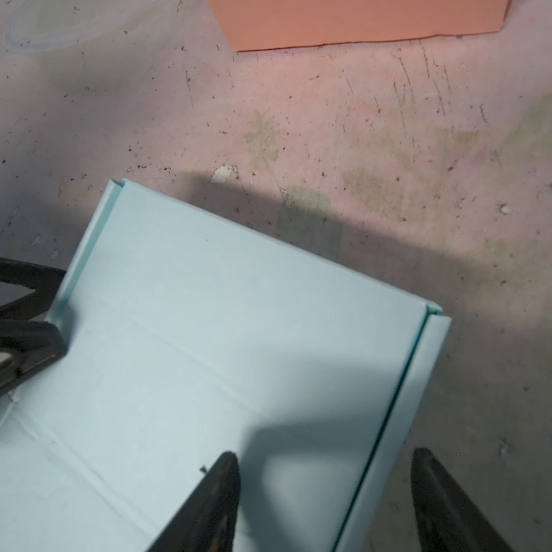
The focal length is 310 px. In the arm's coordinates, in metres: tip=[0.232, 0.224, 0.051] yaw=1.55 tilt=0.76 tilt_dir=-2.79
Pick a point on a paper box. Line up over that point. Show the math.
Paper box: pixel (242, 347)
Going straight down, the gripper lands at: (319, 467)
Offset right in the picture ≈ -0.027 m
Offset up in the picture ≈ 0.033 m
Picture right, in the arm's axes = (cos(yaw), sin(yaw)) = (cos(1.55), sin(1.55)) = (0.021, 1.000)
Picture up, in the arm's axes = (-sin(yaw), cos(yaw)) = (-1.000, 0.021)
Move = offset right × picture right + offset up × picture up = -0.027 × (0.021, 1.000) + 0.033 × (-1.000, 0.021) = (-0.034, -0.026) m
Goal = tip + move = (0.232, 0.224) + (-0.034, -0.026) = (0.198, 0.198) m
Distance to move = √((-0.034)² + (-0.026)²) = 0.043 m
Already lined up (within 0.02 m)? 0.043 ≥ 0.02, so no
